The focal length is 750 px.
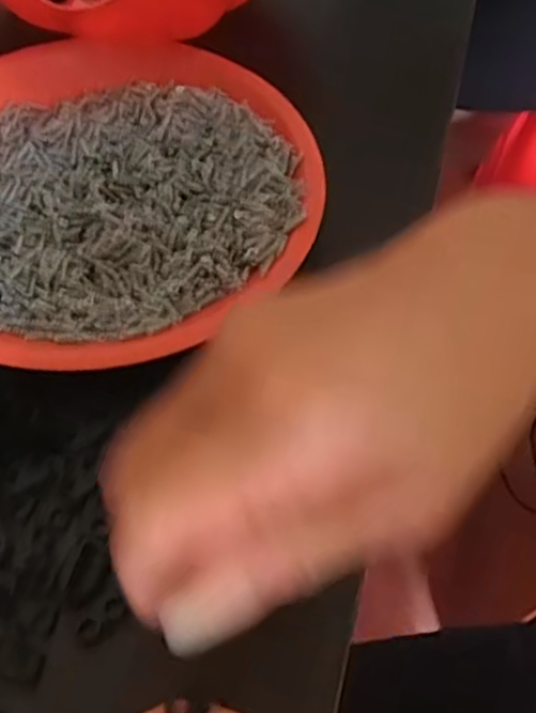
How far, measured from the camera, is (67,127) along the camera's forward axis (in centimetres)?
34.6

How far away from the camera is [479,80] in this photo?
0.894 m

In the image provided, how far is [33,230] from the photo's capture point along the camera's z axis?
32.2cm

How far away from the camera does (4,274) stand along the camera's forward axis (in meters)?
0.303

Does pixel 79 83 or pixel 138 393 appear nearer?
pixel 138 393

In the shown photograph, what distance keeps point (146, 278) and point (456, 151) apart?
1.244 m

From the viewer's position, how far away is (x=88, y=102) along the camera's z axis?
1.199 feet

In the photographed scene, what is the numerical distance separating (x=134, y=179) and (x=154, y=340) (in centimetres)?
9.3

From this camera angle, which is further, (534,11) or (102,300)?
(534,11)

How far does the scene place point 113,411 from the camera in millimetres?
287

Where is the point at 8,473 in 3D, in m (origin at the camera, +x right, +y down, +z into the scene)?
(-0.094, 0.041, 0.270)

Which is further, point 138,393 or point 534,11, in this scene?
point 534,11

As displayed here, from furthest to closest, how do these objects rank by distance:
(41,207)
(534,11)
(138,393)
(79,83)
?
(534,11)
(79,83)
(41,207)
(138,393)

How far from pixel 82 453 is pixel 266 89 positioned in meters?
0.196

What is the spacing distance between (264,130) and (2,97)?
0.136 meters

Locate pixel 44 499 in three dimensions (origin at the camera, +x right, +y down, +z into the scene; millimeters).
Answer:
(-80, 51, 269)

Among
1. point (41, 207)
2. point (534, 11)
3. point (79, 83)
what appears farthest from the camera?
point (534, 11)

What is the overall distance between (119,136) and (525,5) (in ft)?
2.063

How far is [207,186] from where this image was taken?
329 mm

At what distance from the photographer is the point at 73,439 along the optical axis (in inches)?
11.07

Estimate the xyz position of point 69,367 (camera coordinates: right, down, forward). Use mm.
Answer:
(-73, 3, 274)

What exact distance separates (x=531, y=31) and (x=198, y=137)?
63.5cm

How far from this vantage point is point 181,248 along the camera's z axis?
0.316 m
